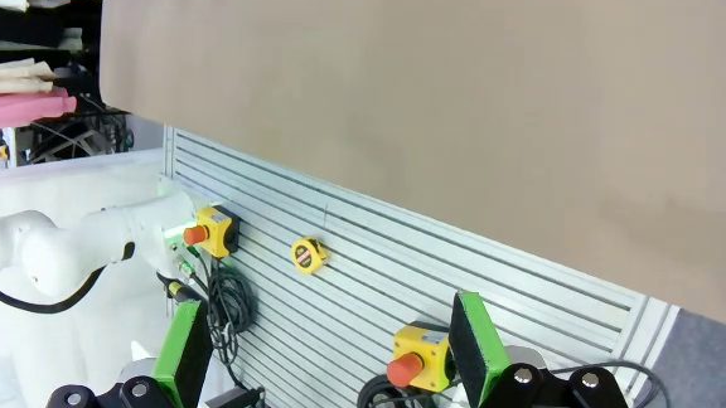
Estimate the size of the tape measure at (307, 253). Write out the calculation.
Real size ≈ 5.7 cm
Edges: (298, 240), (317, 268)
Size in the image = √((317 − 298)² + (268 − 240)²) = 34 px
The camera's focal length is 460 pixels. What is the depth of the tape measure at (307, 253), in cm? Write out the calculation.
Distance = focal length × real size ÷ size in the image = 460 × 5.7 ÷ 34 = 77.1 cm
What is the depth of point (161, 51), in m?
0.750
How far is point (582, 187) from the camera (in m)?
0.343
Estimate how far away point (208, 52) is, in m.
0.655
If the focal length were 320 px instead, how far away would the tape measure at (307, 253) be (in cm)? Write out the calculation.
Distance = focal length × real size ÷ size in the image = 320 × 5.7 ÷ 34 = 53.6 cm
